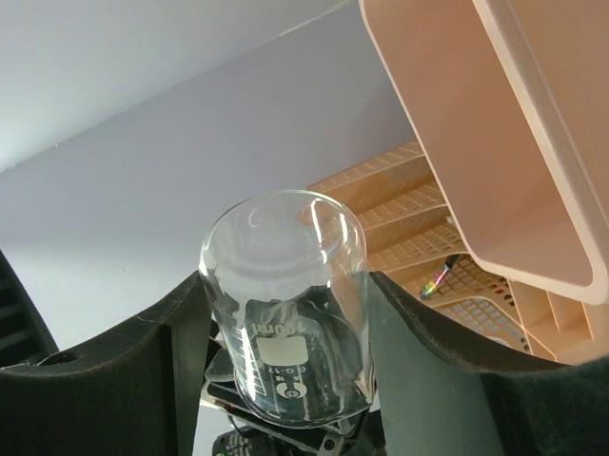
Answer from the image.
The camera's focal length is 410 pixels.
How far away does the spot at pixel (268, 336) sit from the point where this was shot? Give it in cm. 12.6 centimetres
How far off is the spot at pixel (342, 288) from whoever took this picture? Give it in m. 0.123 metres
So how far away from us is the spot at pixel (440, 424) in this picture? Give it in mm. 71 millimetres
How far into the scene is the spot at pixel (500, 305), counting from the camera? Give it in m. 0.636 metres
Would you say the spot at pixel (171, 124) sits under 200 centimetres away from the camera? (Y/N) Y
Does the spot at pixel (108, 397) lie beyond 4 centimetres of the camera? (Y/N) Y
